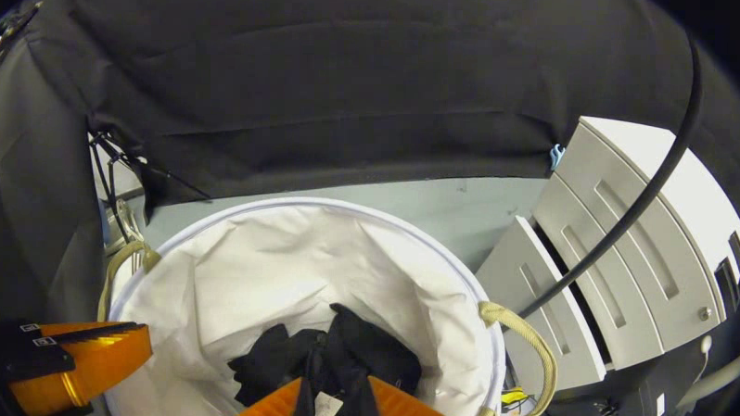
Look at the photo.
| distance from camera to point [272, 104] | 0.773 metres |
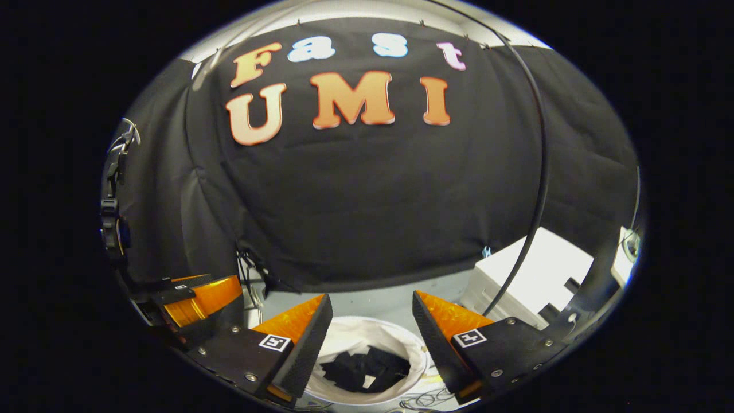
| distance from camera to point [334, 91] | 0.649 metres |
